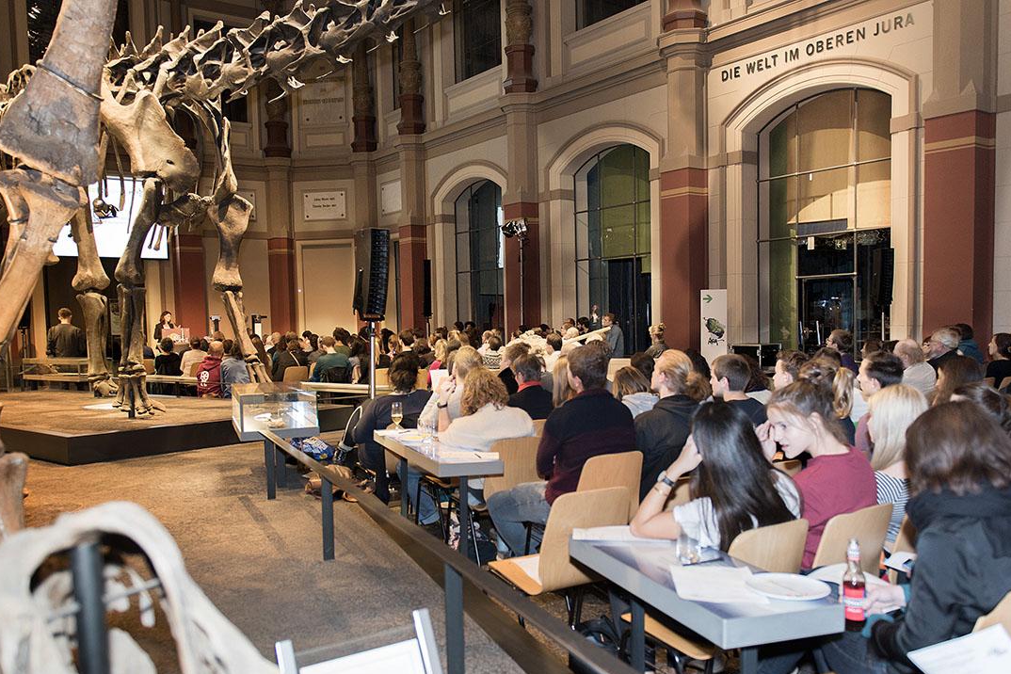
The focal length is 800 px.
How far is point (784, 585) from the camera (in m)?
2.461
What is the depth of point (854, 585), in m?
2.445
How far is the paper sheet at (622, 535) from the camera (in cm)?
322.9
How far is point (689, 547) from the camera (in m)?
2.846
